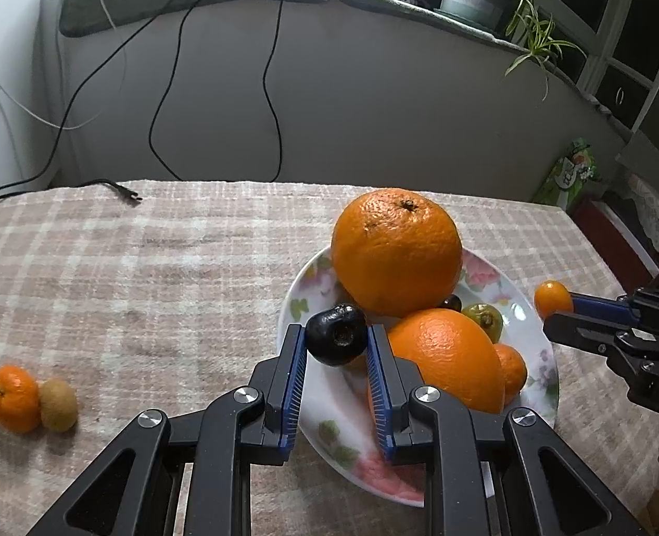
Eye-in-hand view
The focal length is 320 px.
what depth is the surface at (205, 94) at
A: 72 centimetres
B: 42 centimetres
B
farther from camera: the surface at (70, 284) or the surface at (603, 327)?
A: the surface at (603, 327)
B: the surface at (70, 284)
B
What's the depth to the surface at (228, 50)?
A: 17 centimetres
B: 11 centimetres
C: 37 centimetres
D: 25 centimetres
C
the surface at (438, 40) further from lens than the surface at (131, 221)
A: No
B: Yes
B
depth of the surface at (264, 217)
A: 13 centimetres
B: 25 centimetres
B
